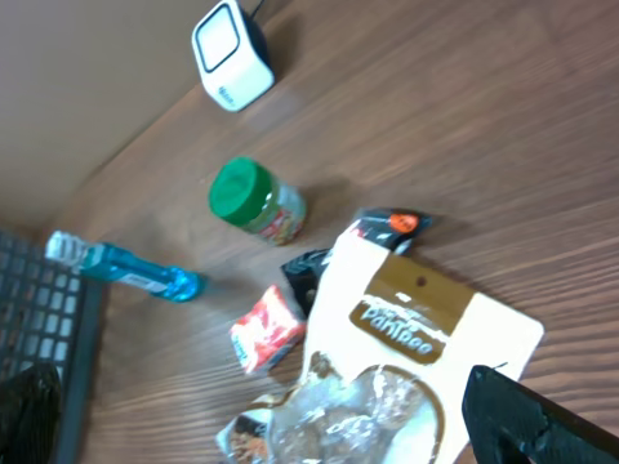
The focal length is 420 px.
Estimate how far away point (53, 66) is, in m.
0.712
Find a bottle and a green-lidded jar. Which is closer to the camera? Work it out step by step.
Bottle: pixel (105, 262), depth ≈ 43.4 cm
Green-lidded jar: pixel (254, 200), depth ≈ 38.7 cm
Compare the depths: 38.7 < 43.4
Closer: green-lidded jar
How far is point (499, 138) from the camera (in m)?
0.329
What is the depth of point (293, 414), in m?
0.348
